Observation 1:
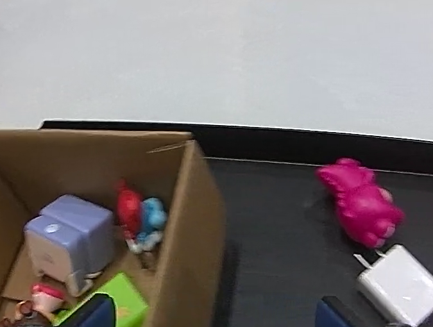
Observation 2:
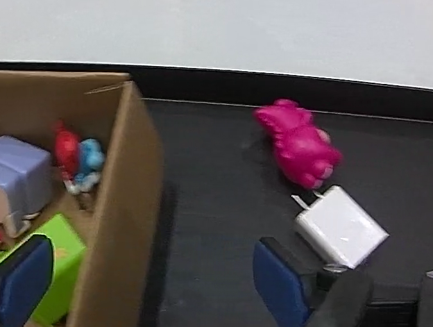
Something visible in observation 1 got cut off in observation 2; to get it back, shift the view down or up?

Up.

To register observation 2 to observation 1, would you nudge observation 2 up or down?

Down.

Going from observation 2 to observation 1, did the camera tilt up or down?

Up.

